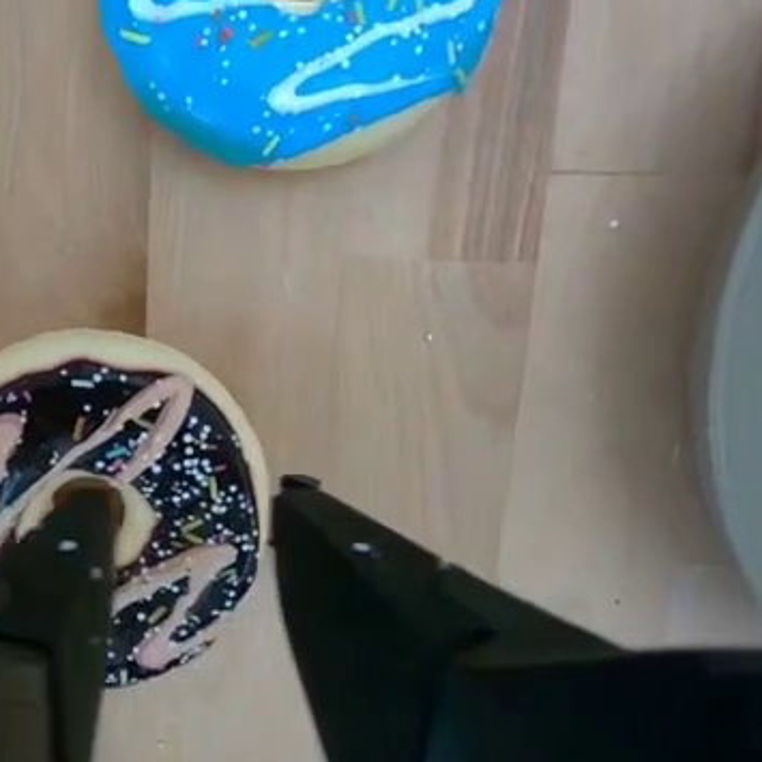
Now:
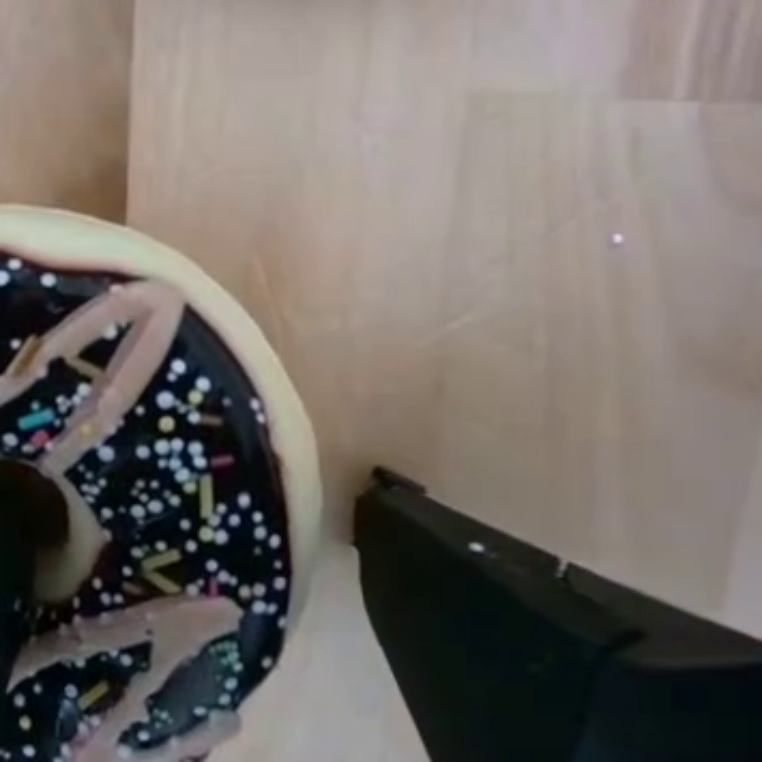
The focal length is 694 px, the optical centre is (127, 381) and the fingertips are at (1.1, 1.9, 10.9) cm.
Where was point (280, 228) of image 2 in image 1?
[238, 334]
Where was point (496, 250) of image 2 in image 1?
[363, 343]
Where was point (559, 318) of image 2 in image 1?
[400, 381]
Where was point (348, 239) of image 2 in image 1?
[278, 338]
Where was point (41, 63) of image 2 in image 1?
[95, 238]
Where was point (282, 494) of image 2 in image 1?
[251, 484]
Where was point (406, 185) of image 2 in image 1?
[311, 306]
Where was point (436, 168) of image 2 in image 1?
[328, 297]
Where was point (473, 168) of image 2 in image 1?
[348, 297]
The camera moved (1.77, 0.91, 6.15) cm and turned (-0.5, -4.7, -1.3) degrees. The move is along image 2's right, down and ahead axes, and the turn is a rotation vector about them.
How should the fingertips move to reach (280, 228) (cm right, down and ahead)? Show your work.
Same point in image 1: (238, 334)
Lens distortion: small
Corrected for the turn = (238, 334) rotated by (0.5, 4.7, 1.3) degrees = (299, 330)
Parallax in y = 330 - 228 = 102 px
Pixels from centre = 330 - 381 = -51 px
Depth = (focal length · move down - pixels from centre · move ahead) / parallax = (694 · 0.91 - (-51) · 6.15) / 102 = (631.54 - (-313.65)) / 102 = 945.19 / 102 = 9.3 cm
Right of the camera = (x - centre x) · depth / focal length = (280 - 127) · 9.3 / 694 = 2.1 cm
Down from the camera = (y - centre y) · depth / focal length = (228 - 381) · 9.3 / 694 = -2.1 cm
From the fingertips = (right, down, depth) - fingertips = (2.1, -2.1, 9.3) - (1.1, 1.9, 10.9) = (1.0, -4.0, -1.6) cm
Between the fingers? no
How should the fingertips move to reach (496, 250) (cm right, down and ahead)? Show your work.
Same point in image 1: (363, 343)
Lens distortion: small
Corrected for the turn = (363, 343) rotated by (0.5, 4.7, 1.3) degrees = (430, 342)
Parallax in y = 342 - 250 = 92 px
Pixels from centre = 342 - 381 = -39 px
Depth = (focal length · move down - pixels from centre · move ahead) / parallax = (694 · 0.91 - (-39) · 6.15) / 92 = (631.54 - (-239.85)) / 92 = 871.39 / 92 = 9.5 cm
Right of the camera = (x - centre x) · depth / focal length = (496 - 127) · 9.5 / 694 = 5.1 cm
Down from the camera = (y - centre y) · depth / focal length = (250 - 381) · 9.5 / 694 = -1.8 cm
From the fingertips = (right, down, depth) - fingertips = (5.1, -1.8, 9.5) - (1.1, 1.9, 10.9) = (4.0, -3.7, -1.4) cm
Between the fingers? no
